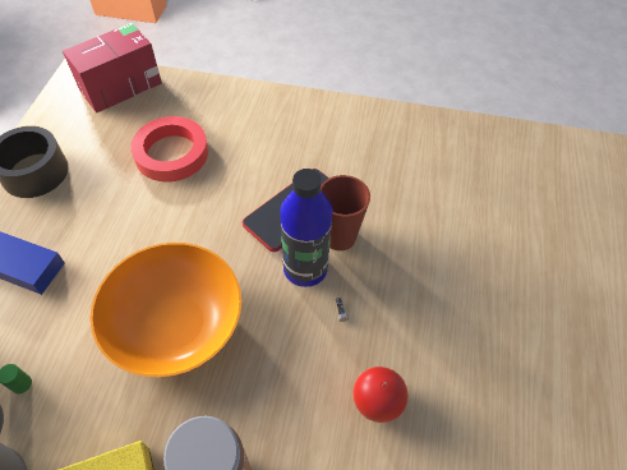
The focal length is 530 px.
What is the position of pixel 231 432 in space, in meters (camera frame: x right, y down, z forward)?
(-0.070, 0.170, 0.448)

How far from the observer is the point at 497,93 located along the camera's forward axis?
2.09 m

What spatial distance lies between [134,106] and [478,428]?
702mm

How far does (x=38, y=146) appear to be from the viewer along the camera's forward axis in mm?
800

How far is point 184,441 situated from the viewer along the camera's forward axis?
0.44 m

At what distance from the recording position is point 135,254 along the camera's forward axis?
2.149 feet

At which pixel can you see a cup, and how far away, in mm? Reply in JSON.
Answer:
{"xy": [346, 202], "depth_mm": 712}

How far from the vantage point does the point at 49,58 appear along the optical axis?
85.62 inches

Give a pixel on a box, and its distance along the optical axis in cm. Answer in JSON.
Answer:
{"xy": [114, 67], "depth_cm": 83.2}

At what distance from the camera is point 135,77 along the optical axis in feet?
2.85

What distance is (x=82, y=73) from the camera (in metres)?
0.81

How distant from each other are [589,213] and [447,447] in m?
0.40

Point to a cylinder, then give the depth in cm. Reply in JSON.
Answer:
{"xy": [14, 378], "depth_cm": 57.4}

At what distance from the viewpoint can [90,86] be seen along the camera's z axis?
2.713ft

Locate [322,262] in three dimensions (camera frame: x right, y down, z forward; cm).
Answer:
(1.1, 3.4, 65.7)
